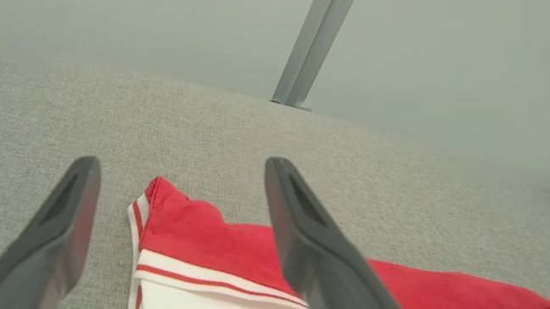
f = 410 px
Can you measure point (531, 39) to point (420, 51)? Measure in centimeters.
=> They're about 17.9cm apart.
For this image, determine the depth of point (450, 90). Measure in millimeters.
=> Approximately 814mm.
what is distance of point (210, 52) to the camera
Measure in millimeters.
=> It's roughly 694mm from the lens.
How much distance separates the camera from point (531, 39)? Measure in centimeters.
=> Approximately 77.8cm.
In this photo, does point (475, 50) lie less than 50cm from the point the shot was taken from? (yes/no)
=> no
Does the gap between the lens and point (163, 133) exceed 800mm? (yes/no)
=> no
